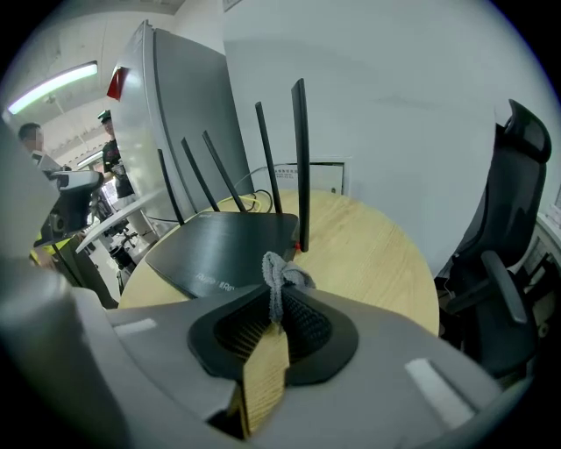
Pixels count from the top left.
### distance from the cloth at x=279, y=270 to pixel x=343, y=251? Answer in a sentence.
It comes to 12.2cm.

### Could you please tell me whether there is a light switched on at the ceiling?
Yes, there is.

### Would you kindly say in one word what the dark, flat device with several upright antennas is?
Router

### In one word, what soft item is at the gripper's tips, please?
Cloth

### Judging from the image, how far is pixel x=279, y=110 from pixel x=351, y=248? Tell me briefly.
roughly 44.5cm

